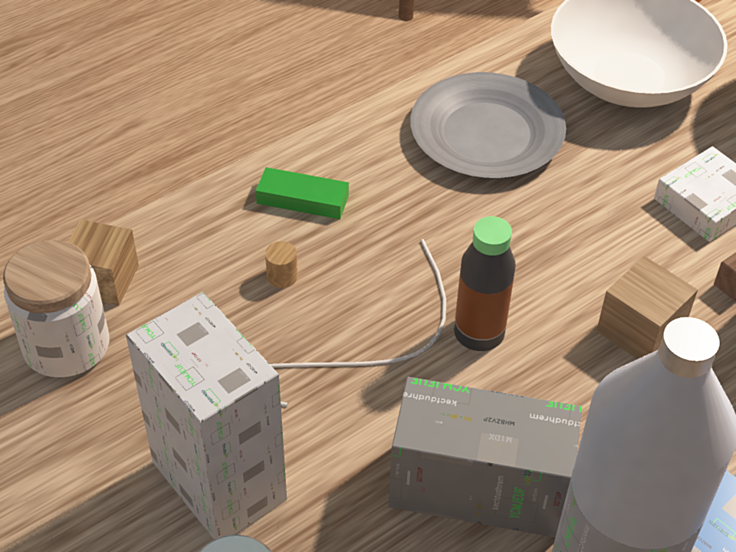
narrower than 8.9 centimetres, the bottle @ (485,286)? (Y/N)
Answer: Y
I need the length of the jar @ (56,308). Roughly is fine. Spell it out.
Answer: Eleven centimetres
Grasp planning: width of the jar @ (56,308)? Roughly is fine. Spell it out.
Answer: Seven centimetres
